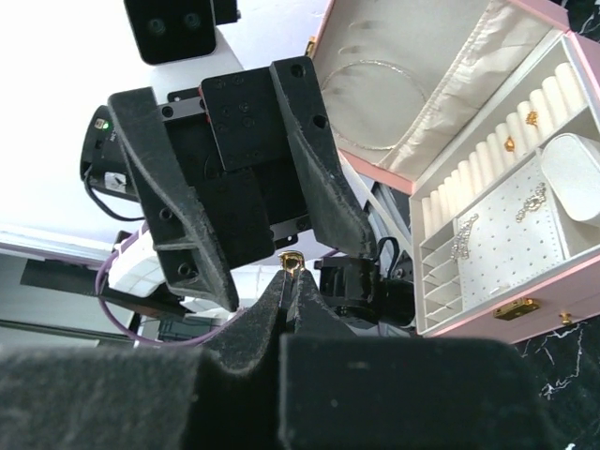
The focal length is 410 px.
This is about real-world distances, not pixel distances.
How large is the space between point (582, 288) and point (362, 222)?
0.194 meters

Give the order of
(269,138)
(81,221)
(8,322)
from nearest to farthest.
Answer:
(269,138) → (81,221) → (8,322)

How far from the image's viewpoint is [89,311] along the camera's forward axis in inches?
121.25

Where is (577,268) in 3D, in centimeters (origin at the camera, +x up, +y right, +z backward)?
(-2.7, 16.9, -23.9)

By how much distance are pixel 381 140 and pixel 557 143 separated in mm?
199

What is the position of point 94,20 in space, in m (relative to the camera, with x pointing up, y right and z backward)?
(0.307, -0.308, -0.617)

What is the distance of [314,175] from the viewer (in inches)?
7.54

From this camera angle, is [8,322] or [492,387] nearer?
[492,387]

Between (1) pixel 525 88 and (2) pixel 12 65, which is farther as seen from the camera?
(2) pixel 12 65

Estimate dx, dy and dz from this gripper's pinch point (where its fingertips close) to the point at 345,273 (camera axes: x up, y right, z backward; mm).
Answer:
(-41, 59, -355)

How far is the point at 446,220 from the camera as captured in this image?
0.409 metres

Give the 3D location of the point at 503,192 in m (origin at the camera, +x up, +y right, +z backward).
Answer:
(0.027, 0.168, -0.329)

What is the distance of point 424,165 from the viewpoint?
1.478 feet

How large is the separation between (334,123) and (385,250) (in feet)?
0.997

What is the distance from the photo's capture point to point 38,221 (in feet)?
2.693

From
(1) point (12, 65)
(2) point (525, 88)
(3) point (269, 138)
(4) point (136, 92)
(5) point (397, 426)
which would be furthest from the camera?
(1) point (12, 65)

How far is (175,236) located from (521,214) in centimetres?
24.9

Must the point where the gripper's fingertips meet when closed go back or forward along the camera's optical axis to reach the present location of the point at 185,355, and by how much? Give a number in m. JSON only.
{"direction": "back", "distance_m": 0.114}

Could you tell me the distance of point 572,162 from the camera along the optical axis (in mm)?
254

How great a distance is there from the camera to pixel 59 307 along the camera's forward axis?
10.064 ft

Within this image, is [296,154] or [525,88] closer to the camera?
[296,154]

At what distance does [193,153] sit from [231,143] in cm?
2.0

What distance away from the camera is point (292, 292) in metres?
0.116

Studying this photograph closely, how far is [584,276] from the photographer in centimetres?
24.4

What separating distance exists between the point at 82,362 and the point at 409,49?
0.380 m

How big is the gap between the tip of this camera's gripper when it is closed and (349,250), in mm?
39

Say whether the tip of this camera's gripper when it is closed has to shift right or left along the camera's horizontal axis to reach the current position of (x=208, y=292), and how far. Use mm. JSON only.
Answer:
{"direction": "left", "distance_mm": 38}
